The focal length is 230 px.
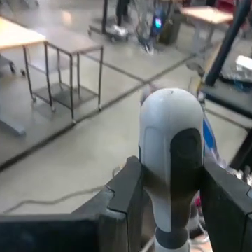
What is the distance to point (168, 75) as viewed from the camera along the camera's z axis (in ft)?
11.584

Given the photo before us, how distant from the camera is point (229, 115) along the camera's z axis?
293.9cm

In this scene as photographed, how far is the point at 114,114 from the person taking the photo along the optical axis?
2.490 m

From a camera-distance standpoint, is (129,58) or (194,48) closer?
(129,58)

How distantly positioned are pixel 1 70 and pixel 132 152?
1924mm

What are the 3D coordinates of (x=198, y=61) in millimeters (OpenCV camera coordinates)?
(1420, -1242, 4262)

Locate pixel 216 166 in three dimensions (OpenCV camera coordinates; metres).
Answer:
(0.037, 0.017, 0.090)

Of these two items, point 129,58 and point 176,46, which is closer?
point 129,58

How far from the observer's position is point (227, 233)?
0.065m

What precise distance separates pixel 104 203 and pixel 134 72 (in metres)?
3.425

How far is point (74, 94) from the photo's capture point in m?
2.449

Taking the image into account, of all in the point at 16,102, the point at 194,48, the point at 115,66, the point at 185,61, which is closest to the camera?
the point at 16,102

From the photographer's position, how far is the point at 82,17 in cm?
492.7

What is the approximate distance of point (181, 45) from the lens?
4.890 meters

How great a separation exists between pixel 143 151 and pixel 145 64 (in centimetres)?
376.2

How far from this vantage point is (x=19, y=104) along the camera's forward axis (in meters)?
2.394

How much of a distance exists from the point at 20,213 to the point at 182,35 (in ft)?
16.512
